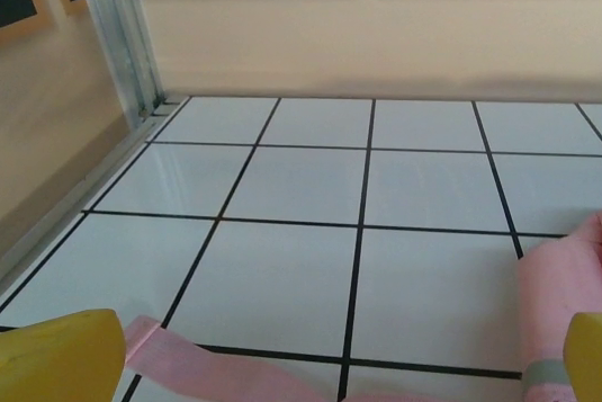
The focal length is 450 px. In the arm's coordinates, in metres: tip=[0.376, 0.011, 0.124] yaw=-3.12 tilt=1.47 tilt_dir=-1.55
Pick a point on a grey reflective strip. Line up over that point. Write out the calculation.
Grey reflective strip: at (548, 372)
Going straight down, the gripper lands: below the picture
Error right in the picture ≈ 0.075 m
Error up in the picture ≈ 0.036 m
Picture right, in the arm's axes = (cos(yaw), sin(yaw)) = (cos(-3.12), sin(-3.12)) = (-1.000, -0.022)
Picture up, in the arm's axes = (-sin(yaw), cos(yaw)) = (0.022, -1.000)
Move = error right * picture right + error up * picture up = 0.075 * (-1.000, -0.022) + 0.036 * (0.022, -1.000) = (-0.074, -0.038) m
Goal = tip + move = (0.376, 0.011) + (-0.074, -0.038) = (0.302, -0.027) m
Length of the move = sqrt((-0.074)^2 + (-0.038)^2) = 0.083 m
Already lined up (within 0.02 m)? 0.083 >= 0.02, so no
